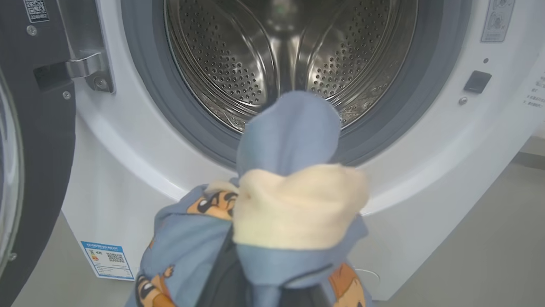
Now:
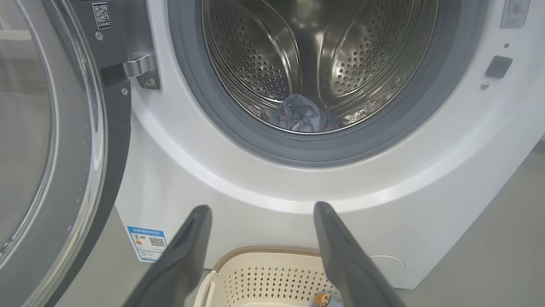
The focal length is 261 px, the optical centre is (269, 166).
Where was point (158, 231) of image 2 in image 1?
[116, 246]
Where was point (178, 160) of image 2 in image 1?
[136, 171]
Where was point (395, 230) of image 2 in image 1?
[369, 244]
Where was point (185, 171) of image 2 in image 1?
[144, 182]
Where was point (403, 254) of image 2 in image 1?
[376, 268]
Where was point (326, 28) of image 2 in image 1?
[302, 32]
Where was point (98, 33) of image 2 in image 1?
[30, 27]
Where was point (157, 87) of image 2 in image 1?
[109, 89]
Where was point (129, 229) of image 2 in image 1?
[83, 244]
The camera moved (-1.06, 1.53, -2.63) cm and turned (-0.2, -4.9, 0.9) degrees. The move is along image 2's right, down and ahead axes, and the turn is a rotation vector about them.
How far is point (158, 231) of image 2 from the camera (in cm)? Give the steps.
Same point in image 1: (116, 246)
Lens distortion: small
With the camera's turn undone = (116, 246) rotated by (0.2, 4.9, -0.9) degrees = (146, 244)
Shift in y = 244 - 231 = 13 px
Pixels from centre = 244 - 166 = 78 px
Depth = (focal length × move down - pixels from centre × move ahead) / shift = (261 × 1.53 - 78 × (-2.63)) / 13 = (399.33 - (-205.14)) / 13 = 604.47 / 13 = 46.5 cm
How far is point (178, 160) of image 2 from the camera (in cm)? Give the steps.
Same point in image 1: (136, 171)
Lens distortion: small
With the camera's turn undone = (136, 171) rotated by (0.2, 4.9, -0.9) degrees = (163, 172)
Shift in x = 163 - 178 = -15 px
Pixels from centre = 163 - 269 = -106 px
Depth = (focal length × move right - pixels from centre × move ahead) / shift = (261 × (-1.06) - (-106) × (-2.63)) / (-15) = (-276.66 - 278.78) / (-15) = -555.44 / (-15) = 37.0 cm
